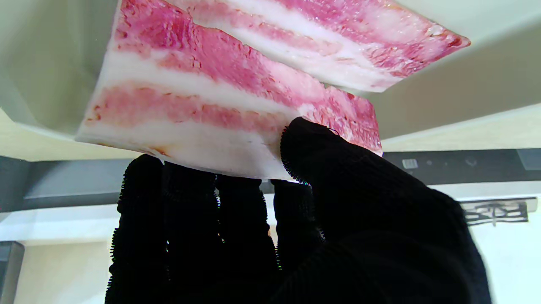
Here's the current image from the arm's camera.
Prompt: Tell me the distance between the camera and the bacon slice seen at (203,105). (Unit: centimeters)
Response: Around 8.8 cm.

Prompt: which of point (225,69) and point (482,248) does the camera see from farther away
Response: Point (482,248).

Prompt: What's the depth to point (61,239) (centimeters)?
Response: Around 39.3 cm.

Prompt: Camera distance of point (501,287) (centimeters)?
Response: Around 36.5 cm.

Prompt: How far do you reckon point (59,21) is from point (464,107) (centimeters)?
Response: Around 21.3 cm.

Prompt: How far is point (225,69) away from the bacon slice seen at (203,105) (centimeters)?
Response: Around 1.7 cm.

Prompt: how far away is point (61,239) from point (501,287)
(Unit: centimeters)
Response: Around 73.8 cm.

